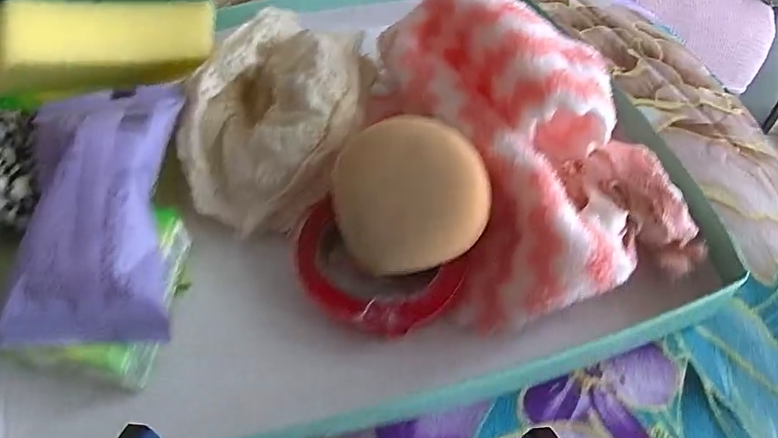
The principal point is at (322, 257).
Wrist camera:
Roughly where is the purple packet relative to the camera, in mm? Use x right, y down, z forward for the axes and give x, y, z.
(-75, -15, 153)
pos of the tan round puff relative to cam, x right, y down, z forward, in mm
(23, -27, 156)
Relative to the camera, where is the cream scrunchie? Axes are x right, y down, z forward; units are mm.
(-23, -56, 180)
pos of the yellow-and-green sponge relative to cam, x right, y down, z forward, in mm
(-88, -89, 168)
